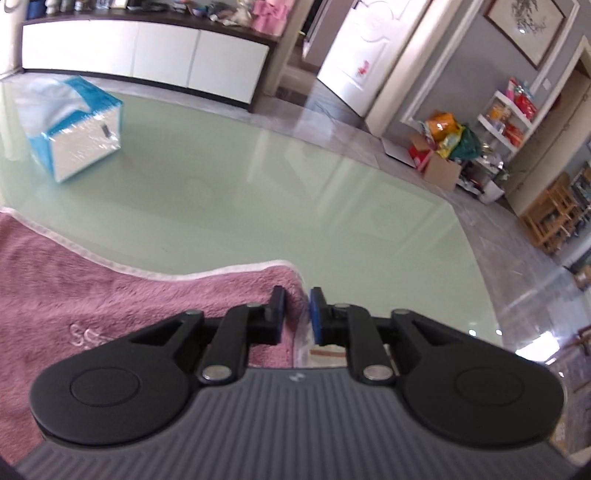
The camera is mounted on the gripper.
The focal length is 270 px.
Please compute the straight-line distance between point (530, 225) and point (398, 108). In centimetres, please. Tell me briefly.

My estimate is 199.8 centimetres.

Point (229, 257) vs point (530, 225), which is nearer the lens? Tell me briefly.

Looks like point (229, 257).

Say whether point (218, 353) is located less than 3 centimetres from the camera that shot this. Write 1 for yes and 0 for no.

0

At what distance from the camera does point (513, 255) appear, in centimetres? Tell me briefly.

Maybe 167.0 centimetres.

